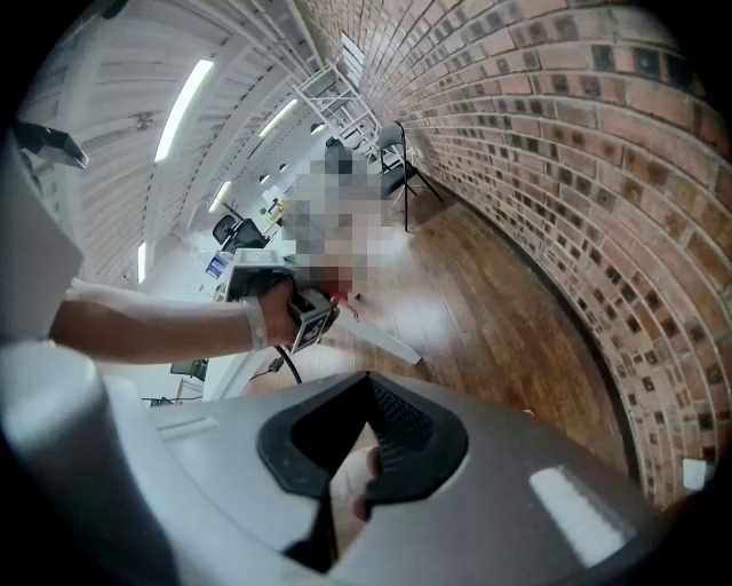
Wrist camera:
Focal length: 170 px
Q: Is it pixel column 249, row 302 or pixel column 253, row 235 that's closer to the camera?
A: Pixel column 249, row 302.
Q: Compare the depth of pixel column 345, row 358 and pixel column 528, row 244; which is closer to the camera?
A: Pixel column 528, row 244.
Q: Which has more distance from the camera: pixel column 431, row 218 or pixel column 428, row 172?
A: Pixel column 428, row 172.
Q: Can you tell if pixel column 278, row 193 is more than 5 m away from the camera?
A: No.
